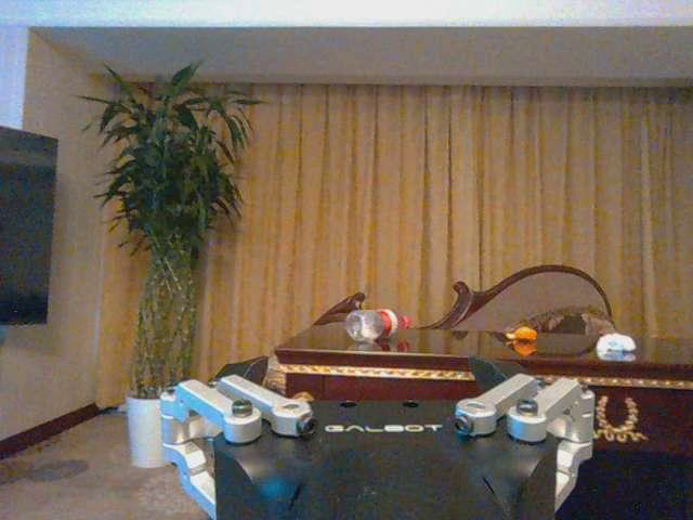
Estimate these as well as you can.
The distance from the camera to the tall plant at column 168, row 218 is 2.212 m.
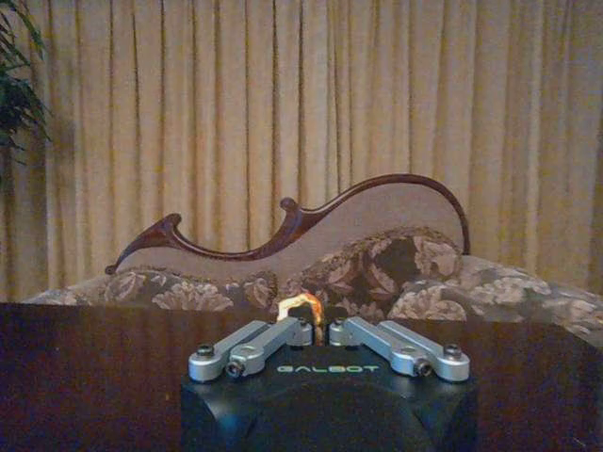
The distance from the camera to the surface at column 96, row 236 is 2.349 m.
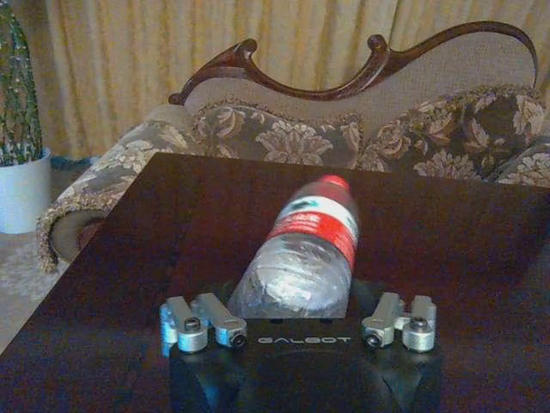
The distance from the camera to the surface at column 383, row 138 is 1.388 m.
